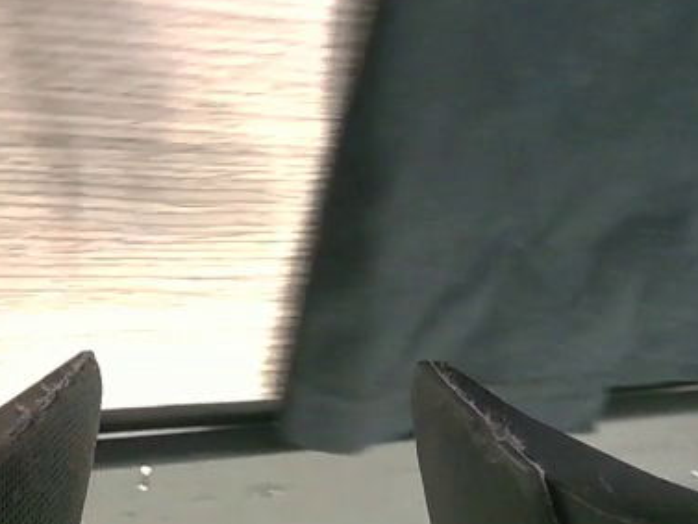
[INFO] the spot at pixel <265, 419> range from camera: 212 mm
[INFO] depth reading for the spot at pixel <215, 497>: 217 mm
[INFO] depth of the spot at pixel <289, 269>: 188 mm
[INFO] the spot at pixel <404, 193> depth: 189 mm
